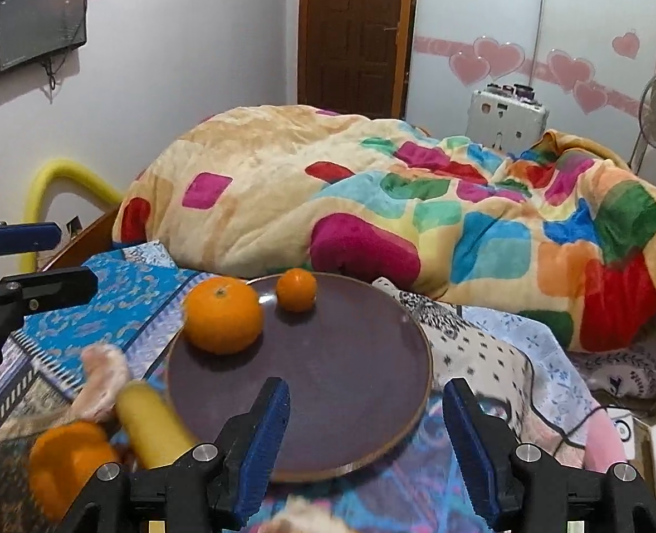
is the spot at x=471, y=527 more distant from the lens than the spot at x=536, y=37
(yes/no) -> no
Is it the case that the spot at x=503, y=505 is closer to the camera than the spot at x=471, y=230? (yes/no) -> yes
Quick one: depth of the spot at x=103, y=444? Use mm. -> 174mm
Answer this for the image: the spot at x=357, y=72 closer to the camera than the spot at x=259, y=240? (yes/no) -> no
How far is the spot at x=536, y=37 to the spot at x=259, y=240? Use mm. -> 1875mm
